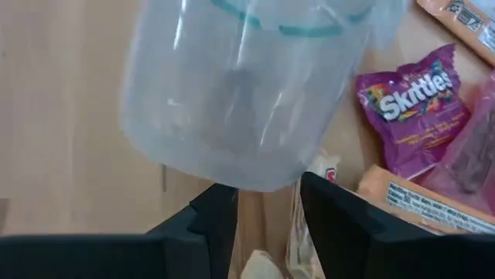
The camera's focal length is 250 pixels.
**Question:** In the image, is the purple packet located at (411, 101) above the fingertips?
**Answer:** Yes

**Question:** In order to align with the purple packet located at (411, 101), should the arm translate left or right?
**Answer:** right

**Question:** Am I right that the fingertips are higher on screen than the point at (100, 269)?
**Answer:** Yes

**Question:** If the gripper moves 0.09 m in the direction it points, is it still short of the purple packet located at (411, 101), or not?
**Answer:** No

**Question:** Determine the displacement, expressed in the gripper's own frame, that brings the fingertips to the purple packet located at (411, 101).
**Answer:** Right 0.092 m; up 0.026 m; forward 0.060 m

